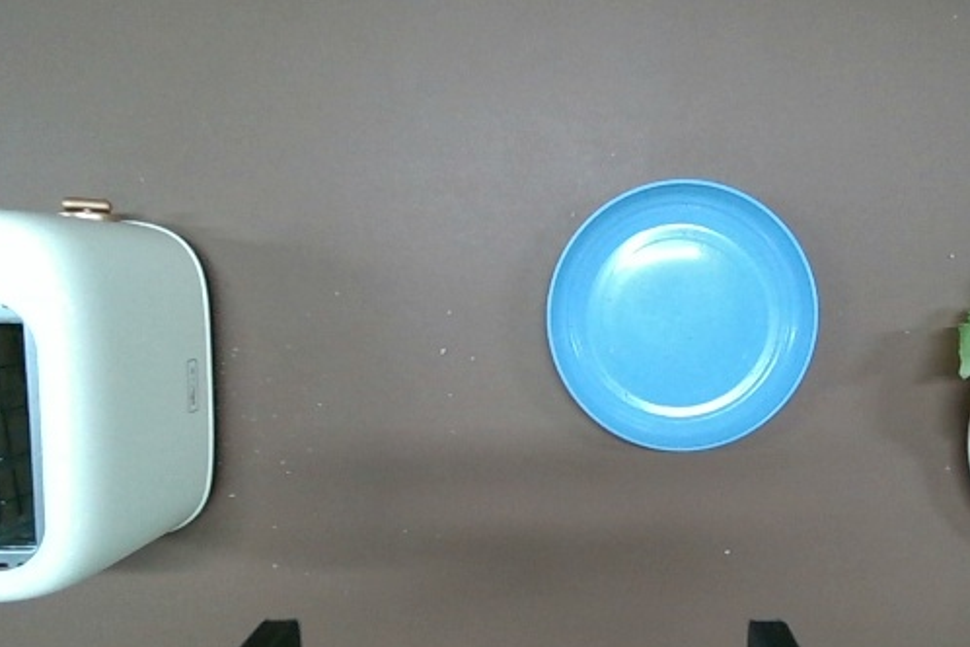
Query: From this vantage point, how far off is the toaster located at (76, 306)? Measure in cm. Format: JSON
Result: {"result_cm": 41.5}
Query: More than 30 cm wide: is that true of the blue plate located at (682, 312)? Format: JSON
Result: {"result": false}
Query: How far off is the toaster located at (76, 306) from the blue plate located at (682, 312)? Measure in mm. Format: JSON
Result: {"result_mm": 389}
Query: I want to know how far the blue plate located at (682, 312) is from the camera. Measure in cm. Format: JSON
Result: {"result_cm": 56.9}
